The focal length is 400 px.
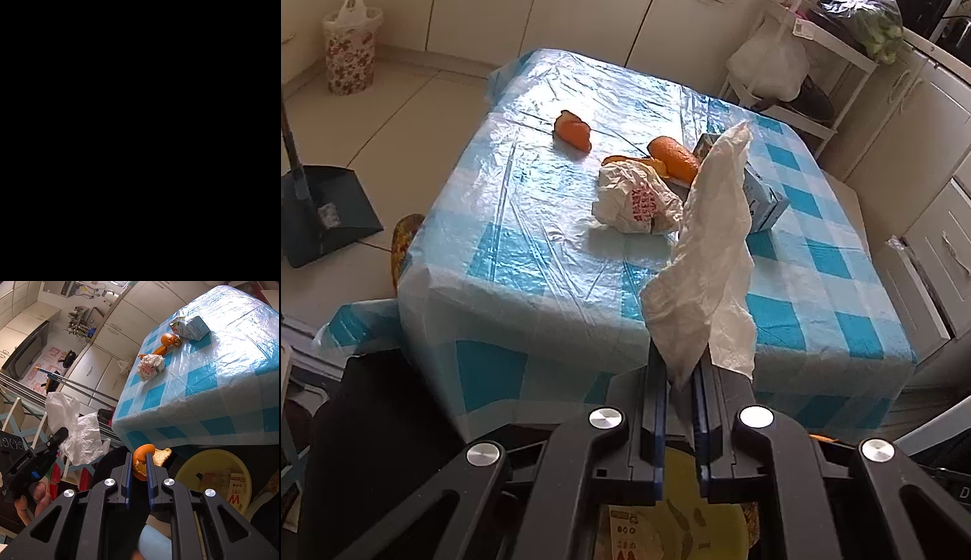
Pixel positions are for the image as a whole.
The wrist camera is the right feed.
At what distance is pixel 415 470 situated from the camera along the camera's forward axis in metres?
0.20

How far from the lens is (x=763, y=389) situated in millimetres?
332

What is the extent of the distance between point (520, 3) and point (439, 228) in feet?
3.78

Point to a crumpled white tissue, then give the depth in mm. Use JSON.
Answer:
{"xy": [707, 267], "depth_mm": 100}

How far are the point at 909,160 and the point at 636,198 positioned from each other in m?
0.96

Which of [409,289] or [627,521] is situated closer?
[409,289]

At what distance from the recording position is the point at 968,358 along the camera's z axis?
2.321 ft

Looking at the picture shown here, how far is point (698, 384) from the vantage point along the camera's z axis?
9.3 cm

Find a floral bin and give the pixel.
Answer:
[350,45]

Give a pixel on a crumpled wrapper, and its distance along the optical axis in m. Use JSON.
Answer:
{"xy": [636, 206], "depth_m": 0.328}

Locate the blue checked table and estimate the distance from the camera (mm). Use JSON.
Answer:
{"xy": [546, 273], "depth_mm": 282}

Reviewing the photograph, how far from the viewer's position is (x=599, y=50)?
3.786 ft

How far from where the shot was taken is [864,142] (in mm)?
1029

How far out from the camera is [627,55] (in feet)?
3.83

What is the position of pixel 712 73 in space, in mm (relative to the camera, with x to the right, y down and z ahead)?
(279, -699, 1185)

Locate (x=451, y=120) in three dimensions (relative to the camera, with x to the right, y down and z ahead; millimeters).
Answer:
(-550, -473, 1067)

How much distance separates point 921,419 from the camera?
77.7cm

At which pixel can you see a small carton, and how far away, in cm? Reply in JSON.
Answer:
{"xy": [762, 202], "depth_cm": 38.1}

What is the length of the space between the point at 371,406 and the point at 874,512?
26.3 cm

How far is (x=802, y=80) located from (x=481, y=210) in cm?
105.0

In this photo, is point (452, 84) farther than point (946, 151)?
Yes

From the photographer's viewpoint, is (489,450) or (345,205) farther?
(345,205)
